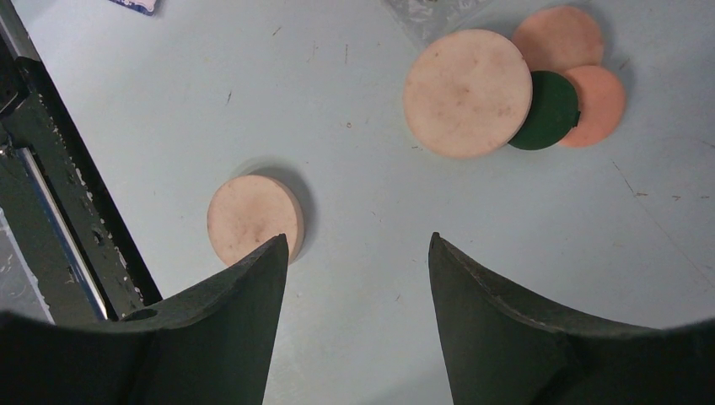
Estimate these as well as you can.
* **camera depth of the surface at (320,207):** 12 in
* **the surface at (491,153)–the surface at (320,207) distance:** 6 in
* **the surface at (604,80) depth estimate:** 9 in
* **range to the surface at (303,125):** 12 in
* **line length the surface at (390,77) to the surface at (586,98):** 5 in
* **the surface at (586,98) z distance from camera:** 9 in
